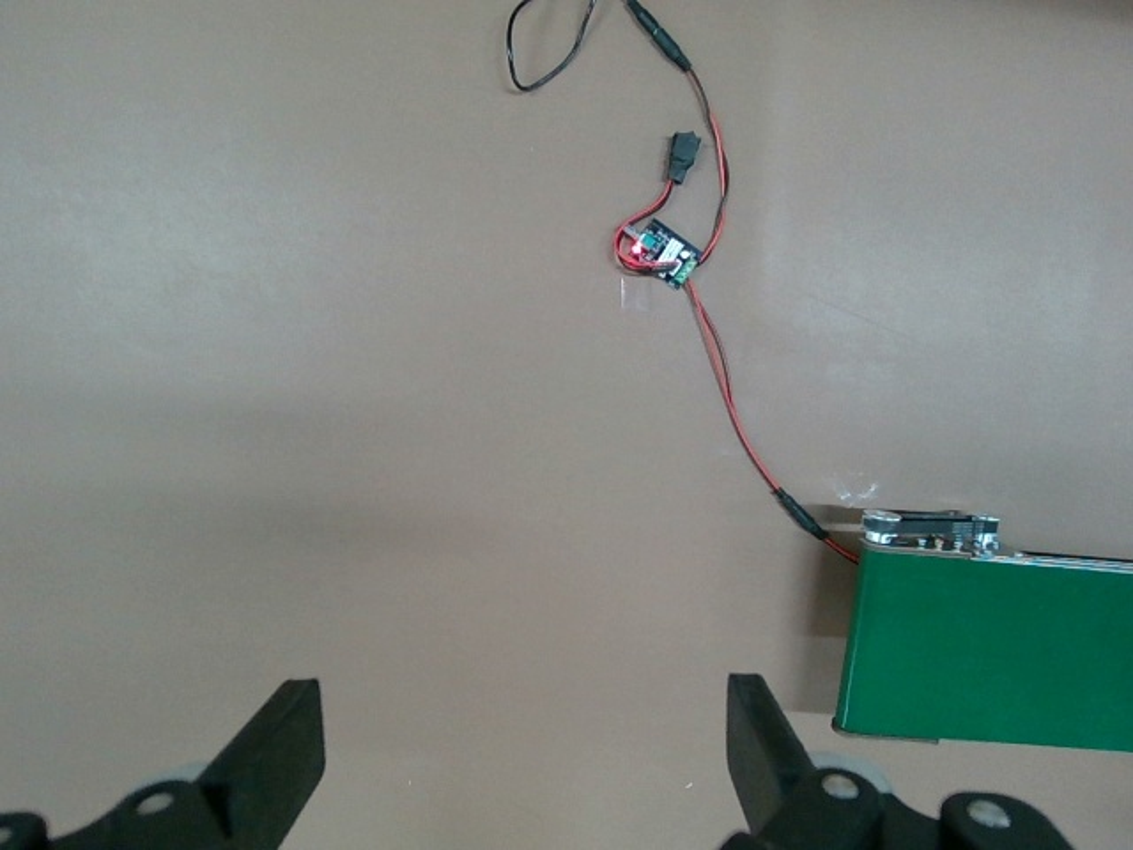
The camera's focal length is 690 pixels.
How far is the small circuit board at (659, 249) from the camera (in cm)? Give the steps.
Real span ≈ 5.2 cm
Endpoints: (638, 234), (691, 272)
Apparent span = √((691 − 638)² + (272 − 234)²) = 65 px
Distance = focal length × real span ÷ apparent span = 690 × 5.2 ÷ 65 = 55.2 cm
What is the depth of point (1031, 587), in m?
0.53
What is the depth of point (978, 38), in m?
0.54
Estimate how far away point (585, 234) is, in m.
0.55
